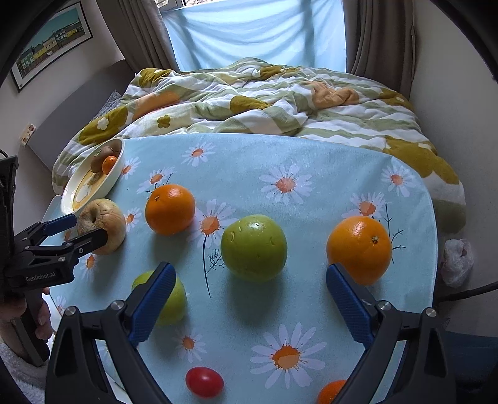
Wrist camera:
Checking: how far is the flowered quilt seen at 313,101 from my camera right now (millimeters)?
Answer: 591 millimeters
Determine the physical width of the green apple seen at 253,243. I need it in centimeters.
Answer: 5.1 centimeters
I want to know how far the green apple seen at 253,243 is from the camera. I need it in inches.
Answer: 5.3 inches
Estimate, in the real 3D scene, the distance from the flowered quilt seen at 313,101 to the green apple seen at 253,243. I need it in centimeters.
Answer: 67.0 centimeters
